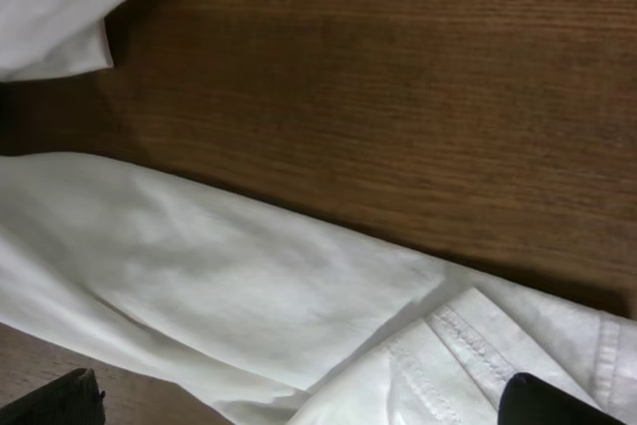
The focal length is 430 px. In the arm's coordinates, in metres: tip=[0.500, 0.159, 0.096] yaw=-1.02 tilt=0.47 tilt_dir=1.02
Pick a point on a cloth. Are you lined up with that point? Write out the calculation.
Cloth: at (329, 334)
Going straight down, the gripper lands at: (352, 311)
Error right in the picture ≈ -0.010 m
Error up in the picture ≈ -0.011 m
Picture right, in the arm's axes = (cos(yaw), sin(yaw)) = (cos(-1.02), sin(-1.02)) = (0.523, -0.852)
Picture up, in the arm's axes = (-sin(yaw), cos(yaw)) = (0.852, 0.523)
Move = error right × picture right + error up × picture up = -0.010 × (0.523, -0.852) + (-0.011) × (0.852, 0.523) = (-0.015, 0.003) m
New position = tip + move = (0.500, 0.159) + (-0.015, 0.003) = (0.485, 0.162) m
Distance to move = √((-0.015)² + 0.003²) = 0.015 m
Lined up (within 0.02 m)? 0.015 < 0.02, so yes
